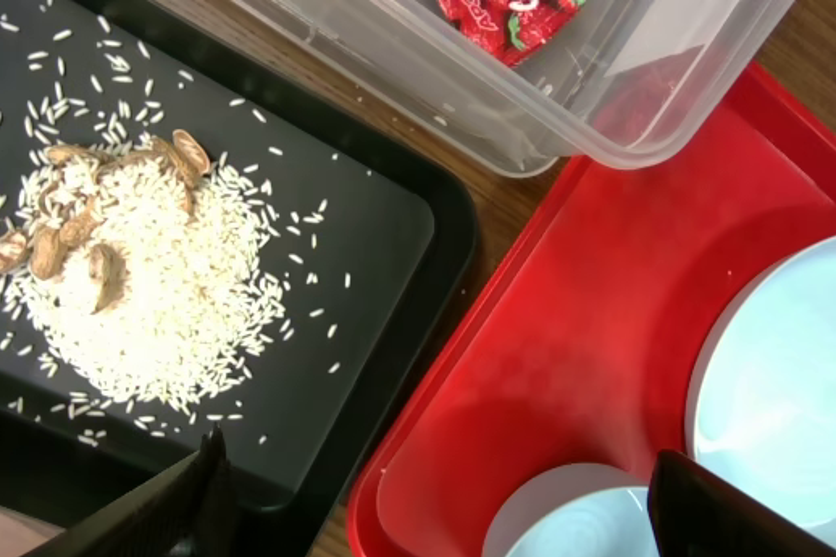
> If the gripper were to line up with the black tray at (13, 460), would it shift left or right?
left
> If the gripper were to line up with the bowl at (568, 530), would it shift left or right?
right
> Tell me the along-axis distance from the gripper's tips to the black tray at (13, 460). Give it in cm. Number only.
8.4
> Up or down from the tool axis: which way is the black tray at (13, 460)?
down
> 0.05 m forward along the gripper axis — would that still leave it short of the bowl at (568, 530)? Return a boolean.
true
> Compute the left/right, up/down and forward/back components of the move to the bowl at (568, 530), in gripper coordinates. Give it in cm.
right 6.6, then down 15.9, then forward 11.9
